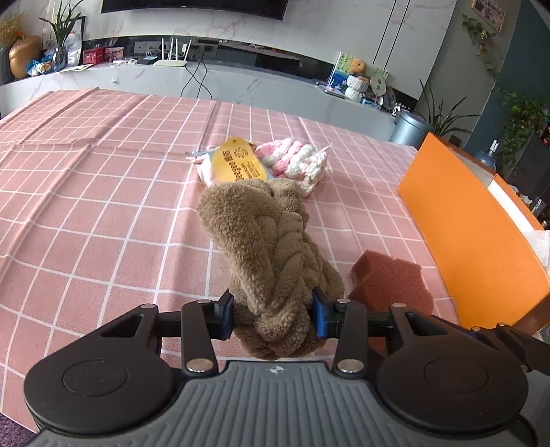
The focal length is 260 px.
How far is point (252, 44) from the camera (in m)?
1.32
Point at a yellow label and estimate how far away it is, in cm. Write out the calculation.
Position in the image: (235, 162)
Opposite edges: (211, 159), (257, 158)
Apparent size = √((257 - 211)² + (159 - 158)²) = 46 px
Actual size ≈ 4.7 cm
Distance = focal length × actual size / apparent size = 260 × 4.7 / 46 = 26.6 cm
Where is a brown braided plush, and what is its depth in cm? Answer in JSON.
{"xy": [254, 241], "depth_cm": 11.1}
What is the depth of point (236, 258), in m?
0.11
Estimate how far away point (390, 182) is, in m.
0.41
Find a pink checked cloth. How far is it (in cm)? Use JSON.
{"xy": [102, 231], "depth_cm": 19.4}
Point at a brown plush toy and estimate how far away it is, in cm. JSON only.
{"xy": [358, 67], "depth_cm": 135.5}
